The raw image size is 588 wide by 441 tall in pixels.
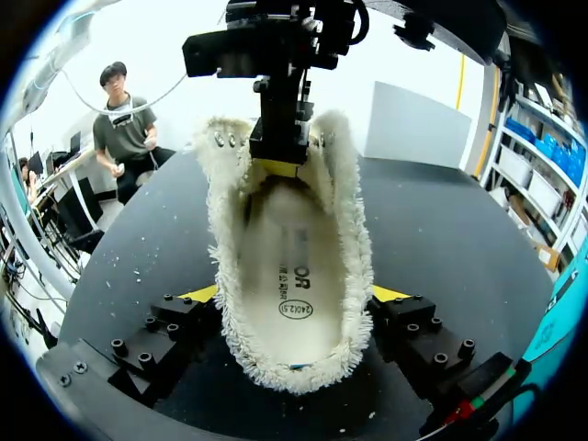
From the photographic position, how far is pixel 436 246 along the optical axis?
0.154 meters

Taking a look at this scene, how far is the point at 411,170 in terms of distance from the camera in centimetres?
29.4

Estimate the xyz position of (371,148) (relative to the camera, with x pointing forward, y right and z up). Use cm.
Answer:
(30.9, 13.7, 12.3)

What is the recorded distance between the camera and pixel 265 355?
0.224ft

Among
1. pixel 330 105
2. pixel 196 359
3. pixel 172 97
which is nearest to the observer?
pixel 196 359

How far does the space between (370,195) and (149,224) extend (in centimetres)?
25.9

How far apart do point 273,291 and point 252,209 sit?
0.073m

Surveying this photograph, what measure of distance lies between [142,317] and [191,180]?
0.648 feet

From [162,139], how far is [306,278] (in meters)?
1.824

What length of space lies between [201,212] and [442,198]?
31.9 centimetres

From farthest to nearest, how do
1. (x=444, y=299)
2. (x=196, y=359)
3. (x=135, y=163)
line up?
1. (x=135, y=163)
2. (x=444, y=299)
3. (x=196, y=359)

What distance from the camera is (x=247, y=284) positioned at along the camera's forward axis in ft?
0.338

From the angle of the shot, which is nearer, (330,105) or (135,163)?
(330,105)

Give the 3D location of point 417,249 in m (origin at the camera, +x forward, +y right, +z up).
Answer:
(0.153, 0.115, -0.030)

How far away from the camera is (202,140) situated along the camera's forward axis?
8.9 centimetres

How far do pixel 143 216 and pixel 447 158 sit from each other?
0.567 metres

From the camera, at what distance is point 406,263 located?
0.463ft

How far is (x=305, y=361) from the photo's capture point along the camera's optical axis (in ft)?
0.226

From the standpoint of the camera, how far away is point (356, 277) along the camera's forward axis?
3.20 inches

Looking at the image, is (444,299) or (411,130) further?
(411,130)

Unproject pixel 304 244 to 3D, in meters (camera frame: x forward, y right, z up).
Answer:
(0.127, 0.007, -0.018)

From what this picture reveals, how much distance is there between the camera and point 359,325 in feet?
0.235
